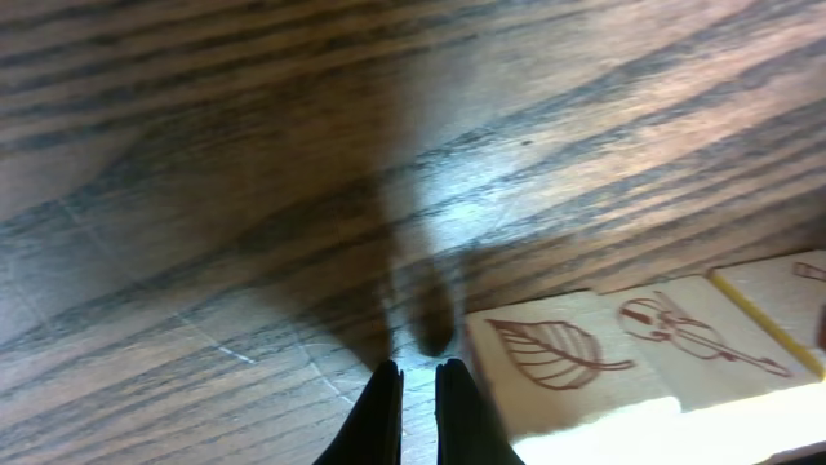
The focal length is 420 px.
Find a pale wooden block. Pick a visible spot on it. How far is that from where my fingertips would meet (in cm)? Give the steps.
Where the fingertips would meet: pixel (410, 382), depth: about 9.5 cm
Pale wooden block: pixel (586, 402), depth: about 7.2 cm
Ahead = object depth - fingertip depth = 7.2 - 9.5 = -2.3 cm
Right of the fingertips: about 3.1 cm
Down from the fingertips: about -0.5 cm
Distance = sqrt(ahead^2 + right^2 + down^2) = sqrt((-2.3)^2 + 3.1^2 + (-0.5)^2) = 3.9 cm
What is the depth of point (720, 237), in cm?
9.2
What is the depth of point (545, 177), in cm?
7.5
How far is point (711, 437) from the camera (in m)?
0.077
